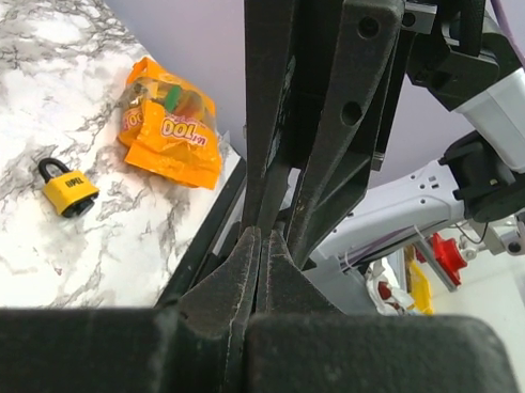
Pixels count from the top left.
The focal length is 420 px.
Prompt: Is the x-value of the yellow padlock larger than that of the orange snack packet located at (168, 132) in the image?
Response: No.

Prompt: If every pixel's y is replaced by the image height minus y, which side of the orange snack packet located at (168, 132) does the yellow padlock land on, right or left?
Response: Left.

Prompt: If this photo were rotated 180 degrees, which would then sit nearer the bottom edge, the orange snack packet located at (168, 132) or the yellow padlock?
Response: The orange snack packet.

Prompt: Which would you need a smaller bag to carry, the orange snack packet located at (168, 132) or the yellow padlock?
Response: The yellow padlock.

